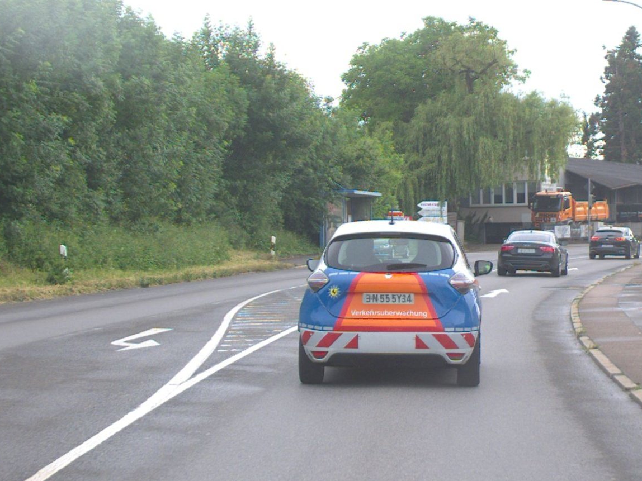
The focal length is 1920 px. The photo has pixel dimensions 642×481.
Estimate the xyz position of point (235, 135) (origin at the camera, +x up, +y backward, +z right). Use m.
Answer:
(3.83, -70.18, -3.12)

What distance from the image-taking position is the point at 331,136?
74.6m

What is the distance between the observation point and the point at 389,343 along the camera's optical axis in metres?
16.9

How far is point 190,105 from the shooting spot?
60.8 metres

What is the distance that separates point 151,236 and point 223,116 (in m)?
14.7

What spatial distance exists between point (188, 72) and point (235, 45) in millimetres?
16696

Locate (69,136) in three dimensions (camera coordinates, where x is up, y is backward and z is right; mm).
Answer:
(2389, -44621, -5838)

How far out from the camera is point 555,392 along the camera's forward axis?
56.8ft

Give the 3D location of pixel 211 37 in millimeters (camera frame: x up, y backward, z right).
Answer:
(6551, -62213, -3532)

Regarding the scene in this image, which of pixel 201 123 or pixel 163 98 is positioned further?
pixel 201 123

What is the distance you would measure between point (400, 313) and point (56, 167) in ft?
94.8

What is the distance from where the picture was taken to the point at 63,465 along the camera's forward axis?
11607 mm

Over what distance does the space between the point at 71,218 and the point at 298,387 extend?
32.4 meters

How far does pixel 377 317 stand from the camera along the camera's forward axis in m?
17.0

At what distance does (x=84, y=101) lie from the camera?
46865 mm

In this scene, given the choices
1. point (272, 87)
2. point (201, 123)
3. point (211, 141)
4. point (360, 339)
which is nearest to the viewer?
point (360, 339)

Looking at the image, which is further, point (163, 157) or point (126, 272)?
point (163, 157)

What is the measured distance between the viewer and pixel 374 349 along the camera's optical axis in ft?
55.5

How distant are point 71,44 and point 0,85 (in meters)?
2.33

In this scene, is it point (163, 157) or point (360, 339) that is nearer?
point (360, 339)

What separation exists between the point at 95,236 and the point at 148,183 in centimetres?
716

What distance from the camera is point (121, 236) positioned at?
49.8 meters

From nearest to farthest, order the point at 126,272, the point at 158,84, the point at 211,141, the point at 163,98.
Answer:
the point at 126,272 < the point at 158,84 < the point at 163,98 < the point at 211,141
